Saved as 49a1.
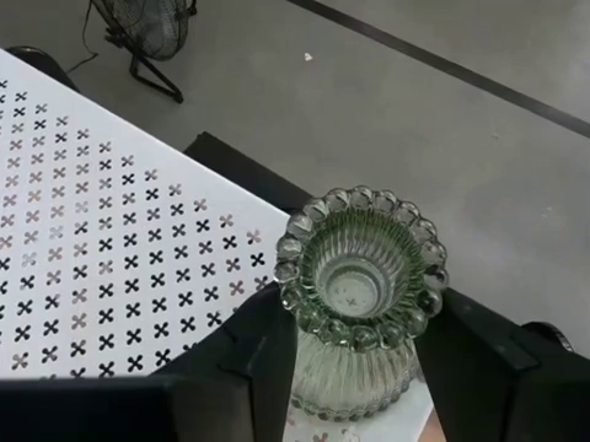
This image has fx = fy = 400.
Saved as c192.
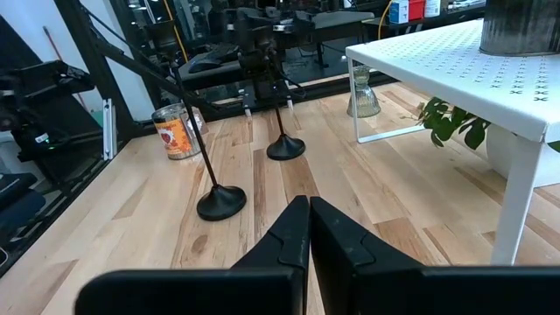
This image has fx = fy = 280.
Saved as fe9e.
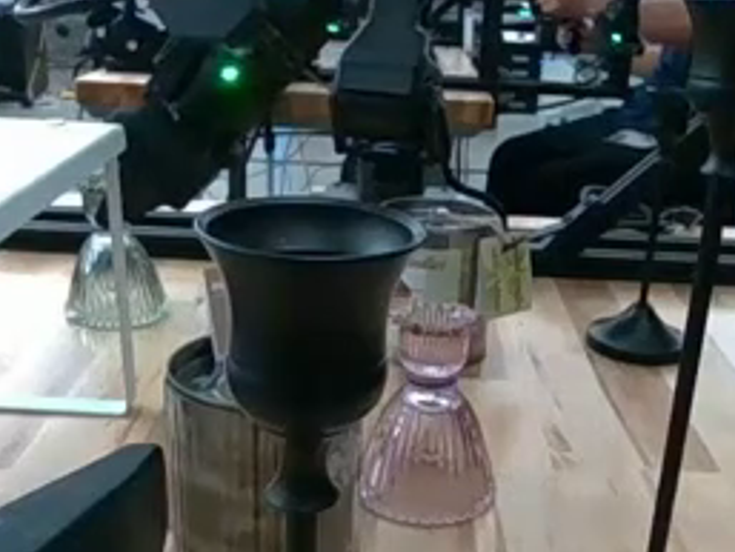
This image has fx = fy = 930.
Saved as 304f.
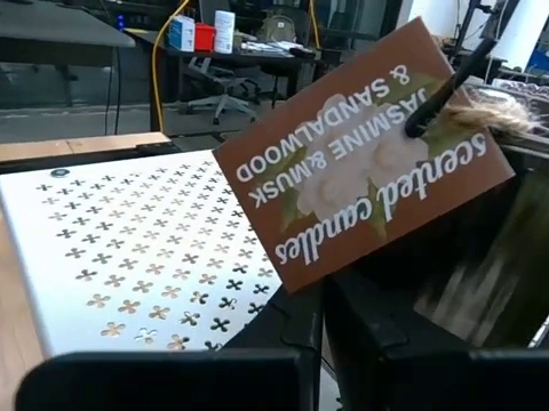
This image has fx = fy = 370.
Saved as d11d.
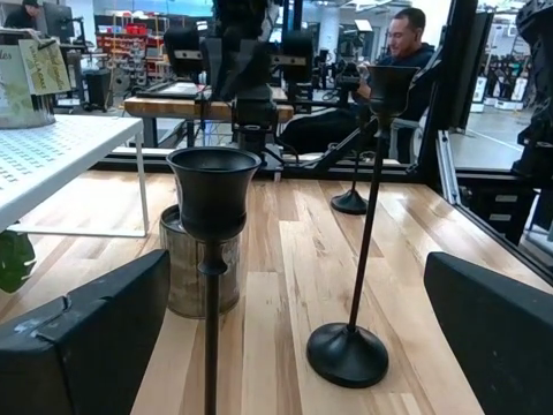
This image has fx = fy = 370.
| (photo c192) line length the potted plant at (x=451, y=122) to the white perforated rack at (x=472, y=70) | 12.7 cm |
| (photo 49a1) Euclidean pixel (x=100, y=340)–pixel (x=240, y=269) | 6.5 cm |
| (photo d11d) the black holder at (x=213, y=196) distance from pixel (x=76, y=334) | 6.9 cm |
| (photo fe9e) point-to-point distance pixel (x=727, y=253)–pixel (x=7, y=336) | 54.7 cm |
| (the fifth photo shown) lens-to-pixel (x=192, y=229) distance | 12.9 cm |
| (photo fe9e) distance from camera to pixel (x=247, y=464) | 33.3 cm |
